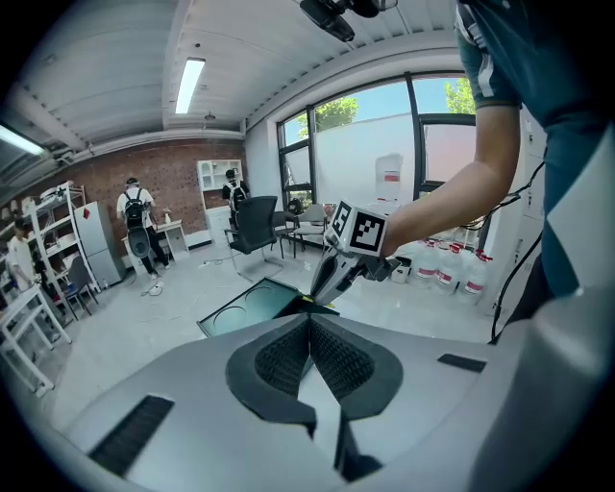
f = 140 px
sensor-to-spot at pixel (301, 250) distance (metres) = 2.95
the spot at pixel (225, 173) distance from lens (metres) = 3.37
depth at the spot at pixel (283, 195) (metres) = 3.80
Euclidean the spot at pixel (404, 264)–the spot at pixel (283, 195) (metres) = 3.26
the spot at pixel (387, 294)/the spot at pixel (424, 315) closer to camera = spot at pixel (424, 315)
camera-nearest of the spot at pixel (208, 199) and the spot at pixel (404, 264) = spot at pixel (404, 264)
